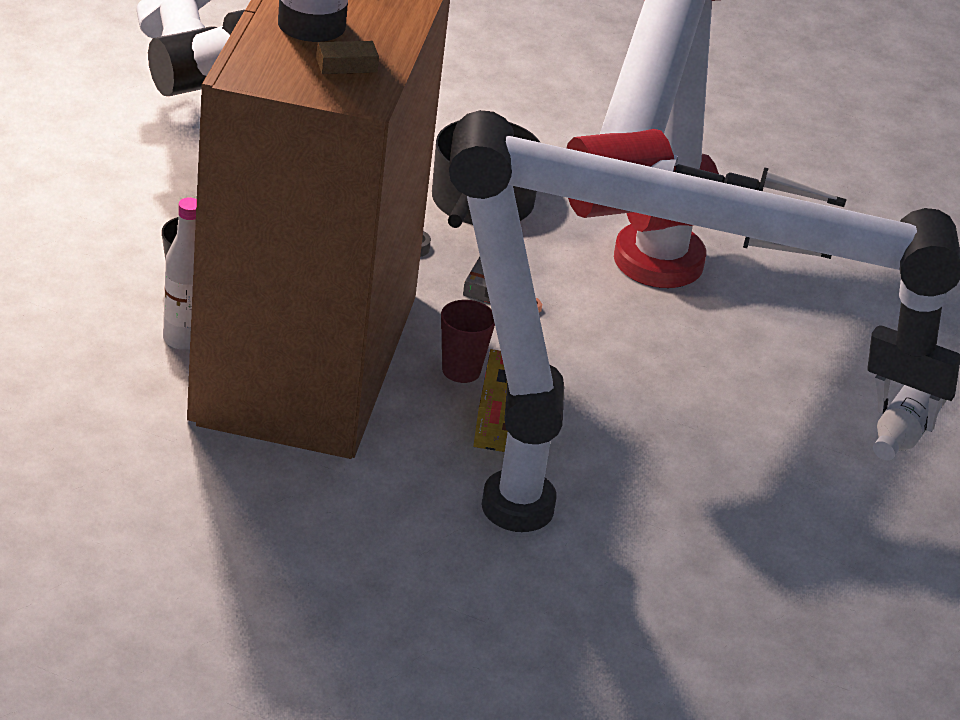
extra camera distance the spot at (194, 70) compared to the box at (347, 57) (feet): 1.8
Euclidean the cup at (465, 339)–the spot at (262, 83) (feet): 1.8
depth to the cup at (465, 339) (feet): 10.8
depth order the spot at (907, 616) vs the spot at (701, 258) - farther: spot at (701, 258)
